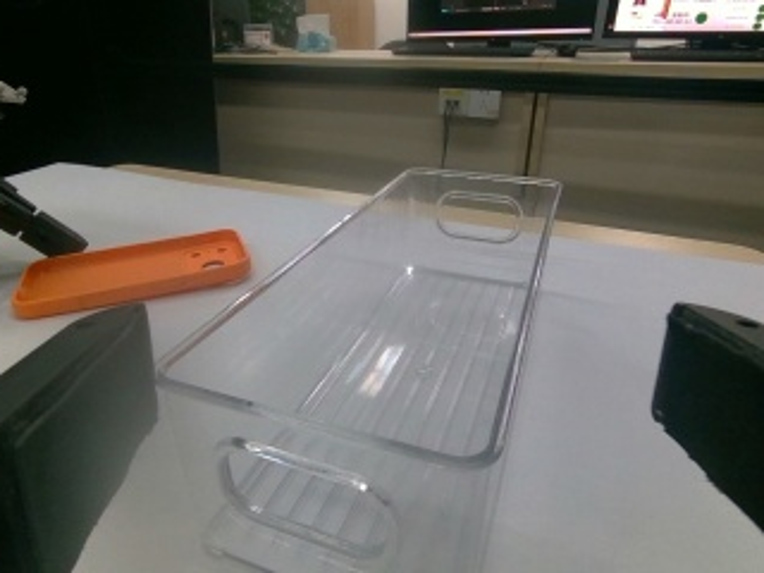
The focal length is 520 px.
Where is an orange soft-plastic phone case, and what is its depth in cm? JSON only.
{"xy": [94, 280], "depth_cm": 36.5}
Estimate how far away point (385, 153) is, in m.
1.638
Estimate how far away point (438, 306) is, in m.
0.329
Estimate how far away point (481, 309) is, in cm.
32.4
